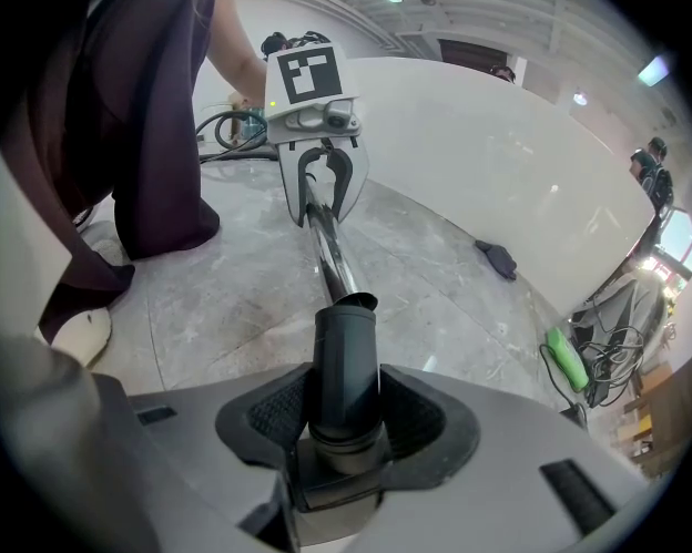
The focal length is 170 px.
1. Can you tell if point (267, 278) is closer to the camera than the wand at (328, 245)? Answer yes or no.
no
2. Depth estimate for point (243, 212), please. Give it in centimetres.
34.3 centimetres.
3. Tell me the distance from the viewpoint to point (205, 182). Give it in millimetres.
About 447 millimetres.
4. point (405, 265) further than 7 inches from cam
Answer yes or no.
yes
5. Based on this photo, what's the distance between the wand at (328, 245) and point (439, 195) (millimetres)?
632 millimetres
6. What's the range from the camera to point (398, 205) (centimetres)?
Around 55.7 centimetres.
